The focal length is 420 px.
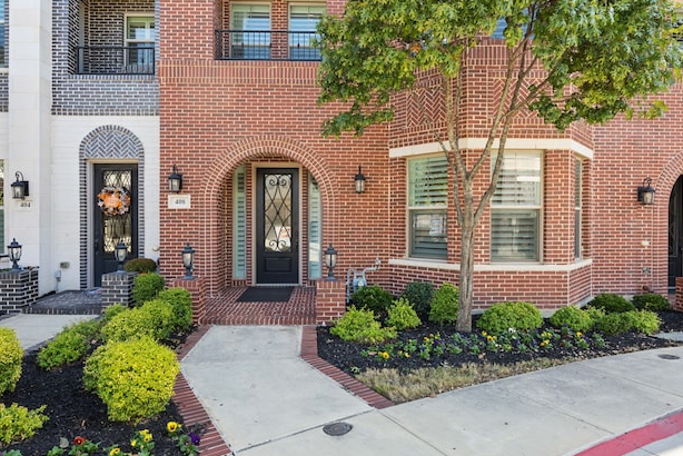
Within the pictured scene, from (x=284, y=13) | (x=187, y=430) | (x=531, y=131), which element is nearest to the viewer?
(x=187, y=430)

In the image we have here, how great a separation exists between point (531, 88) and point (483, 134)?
1.19m

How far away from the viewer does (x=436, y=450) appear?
3.21m

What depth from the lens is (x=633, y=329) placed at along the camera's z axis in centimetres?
645

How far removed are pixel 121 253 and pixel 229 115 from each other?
3.26 m

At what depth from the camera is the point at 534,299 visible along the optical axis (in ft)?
23.9

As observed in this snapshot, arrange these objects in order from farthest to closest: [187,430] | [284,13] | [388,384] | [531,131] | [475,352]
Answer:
[284,13] > [531,131] > [475,352] > [388,384] > [187,430]

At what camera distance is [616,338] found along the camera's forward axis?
20.1 feet

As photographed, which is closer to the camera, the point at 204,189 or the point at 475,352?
the point at 475,352

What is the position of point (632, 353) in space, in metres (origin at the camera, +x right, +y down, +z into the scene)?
(3.83, 1.65, 5.58)

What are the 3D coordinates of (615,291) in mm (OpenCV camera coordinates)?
(5536, 1291, 8548)

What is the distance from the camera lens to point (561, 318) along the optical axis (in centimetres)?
646

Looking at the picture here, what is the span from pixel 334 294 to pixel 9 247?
6203 millimetres

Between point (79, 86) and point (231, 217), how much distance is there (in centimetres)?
416

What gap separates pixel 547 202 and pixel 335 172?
3.91m

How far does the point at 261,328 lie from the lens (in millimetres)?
6601

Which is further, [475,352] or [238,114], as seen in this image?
[238,114]

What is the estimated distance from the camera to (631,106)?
8.14 meters

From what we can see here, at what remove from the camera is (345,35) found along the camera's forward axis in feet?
17.5

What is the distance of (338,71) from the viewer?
18.7 ft

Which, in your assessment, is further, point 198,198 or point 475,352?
point 198,198

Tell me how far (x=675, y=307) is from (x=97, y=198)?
11.9 meters

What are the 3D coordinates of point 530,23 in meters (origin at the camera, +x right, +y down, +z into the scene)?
(2.46, -2.66, 5.50)
